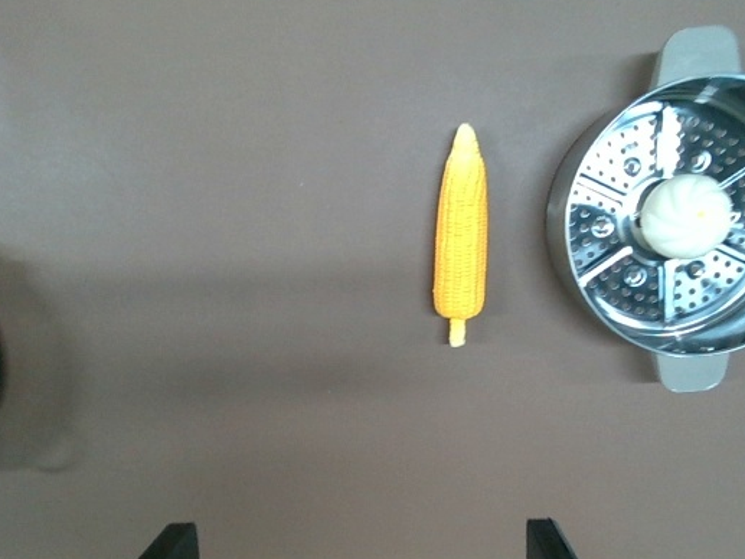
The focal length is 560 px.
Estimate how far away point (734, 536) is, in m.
0.614
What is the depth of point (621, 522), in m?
0.615
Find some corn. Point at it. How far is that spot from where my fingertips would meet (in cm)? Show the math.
Where the fingertips would meet: pixel (364, 529), depth: about 16.4 cm
Corn: pixel (460, 273), depth: about 52.0 cm
Forward = object depth - fingertip depth = 52.0 - 16.4 = 35.6 cm
Right of the fingertips: about 6.6 cm
Down from the fingertips: about -11.0 cm
Total distance = sqrt(forward^2 + right^2 + down^2) = sqrt(35.6^2 + 6.6^2 + (-11.0)^2) = 37.8 cm
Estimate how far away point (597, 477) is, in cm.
60.5
